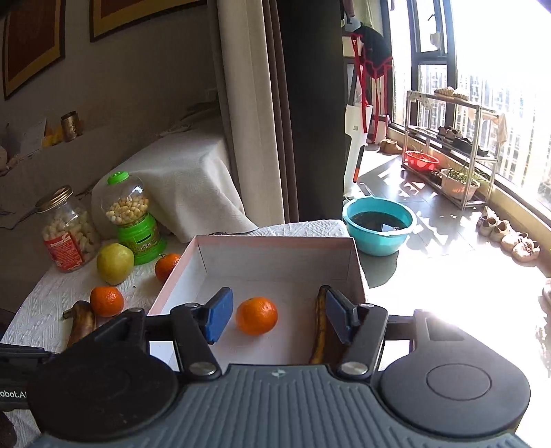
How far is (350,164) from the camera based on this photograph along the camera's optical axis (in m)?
1.33

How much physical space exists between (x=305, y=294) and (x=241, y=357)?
0.362 feet

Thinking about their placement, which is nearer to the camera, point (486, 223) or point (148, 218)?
point (148, 218)

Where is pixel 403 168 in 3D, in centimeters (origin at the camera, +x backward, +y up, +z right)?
(-224.8, 62.5, 123.3)

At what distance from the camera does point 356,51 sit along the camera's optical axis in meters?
1.07

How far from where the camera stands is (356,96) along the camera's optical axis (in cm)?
121.7

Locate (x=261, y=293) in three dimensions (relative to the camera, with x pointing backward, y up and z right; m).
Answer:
(-0.310, -0.075, -0.019)

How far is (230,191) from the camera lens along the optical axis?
46.1 centimetres

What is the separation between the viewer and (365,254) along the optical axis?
118.6 centimetres

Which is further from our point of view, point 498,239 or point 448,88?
point 448,88

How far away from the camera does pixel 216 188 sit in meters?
0.40

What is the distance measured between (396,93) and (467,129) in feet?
5.00

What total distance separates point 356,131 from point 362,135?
0.174 feet

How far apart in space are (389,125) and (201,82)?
266.3cm

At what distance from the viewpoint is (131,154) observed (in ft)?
3.04

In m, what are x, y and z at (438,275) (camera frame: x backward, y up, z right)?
(-1.041, -0.205, 0.764)

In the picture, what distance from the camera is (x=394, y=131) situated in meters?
2.76

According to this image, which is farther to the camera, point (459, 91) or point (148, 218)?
point (459, 91)

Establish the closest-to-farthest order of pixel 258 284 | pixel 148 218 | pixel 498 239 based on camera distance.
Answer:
1. pixel 258 284
2. pixel 148 218
3. pixel 498 239

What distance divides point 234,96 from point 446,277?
3.803 ft

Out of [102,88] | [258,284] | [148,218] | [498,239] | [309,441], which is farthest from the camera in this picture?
[498,239]

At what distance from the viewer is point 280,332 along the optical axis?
0.26m

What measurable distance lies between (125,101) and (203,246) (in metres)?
1.12
